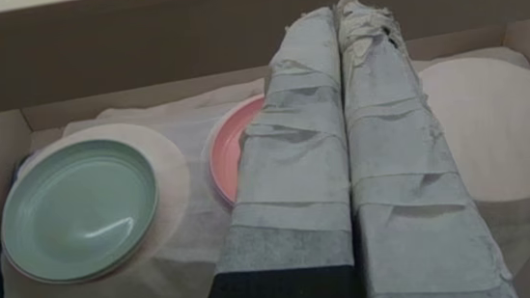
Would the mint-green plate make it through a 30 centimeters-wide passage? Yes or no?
Yes.

